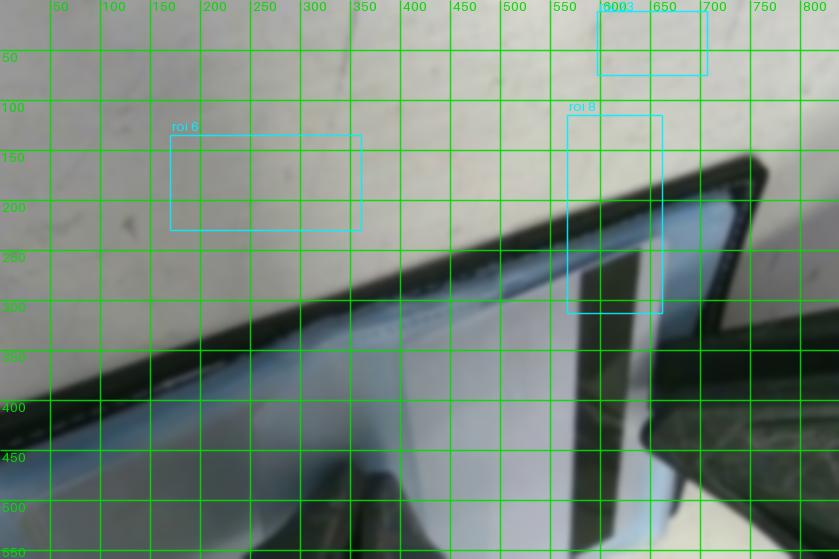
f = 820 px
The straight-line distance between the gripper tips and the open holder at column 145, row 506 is 4.0 centimetres.
